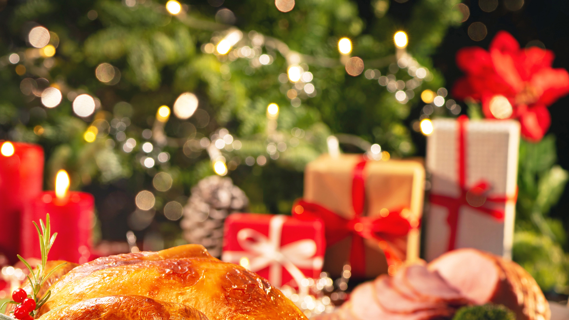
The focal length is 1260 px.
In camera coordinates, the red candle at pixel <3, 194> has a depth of 1.7 m.
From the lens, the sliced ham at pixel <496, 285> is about 1.4 m away.
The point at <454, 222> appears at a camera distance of 1.7 m.
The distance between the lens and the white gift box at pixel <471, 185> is 1.6 m.
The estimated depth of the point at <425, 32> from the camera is 1.8 m.
